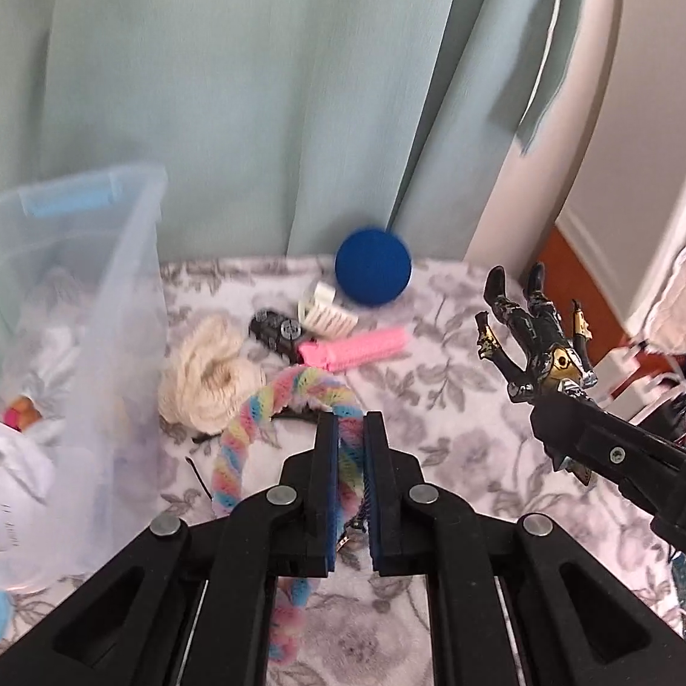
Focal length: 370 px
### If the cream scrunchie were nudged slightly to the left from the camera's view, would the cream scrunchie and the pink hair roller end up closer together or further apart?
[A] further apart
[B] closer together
A

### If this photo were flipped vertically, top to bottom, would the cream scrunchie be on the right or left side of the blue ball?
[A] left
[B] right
A

